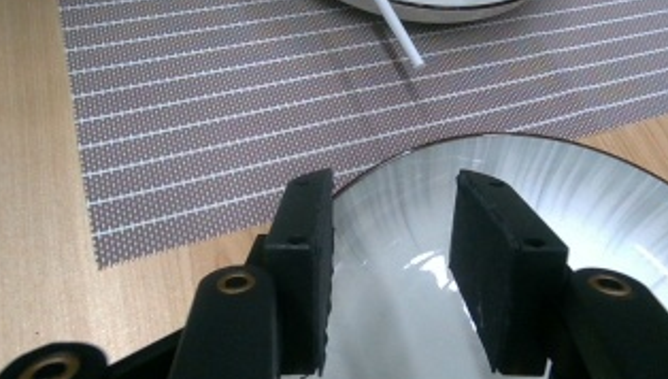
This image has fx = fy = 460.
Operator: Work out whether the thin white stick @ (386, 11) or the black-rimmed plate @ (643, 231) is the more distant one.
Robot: the thin white stick
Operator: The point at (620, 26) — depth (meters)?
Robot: 0.252 m
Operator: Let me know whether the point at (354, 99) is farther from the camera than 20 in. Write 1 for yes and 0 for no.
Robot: 0
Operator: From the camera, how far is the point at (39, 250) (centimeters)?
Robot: 16.4 cm
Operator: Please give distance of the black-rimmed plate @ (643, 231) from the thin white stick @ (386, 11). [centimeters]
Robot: 12.6 cm
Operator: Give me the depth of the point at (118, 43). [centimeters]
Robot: 20.7 cm
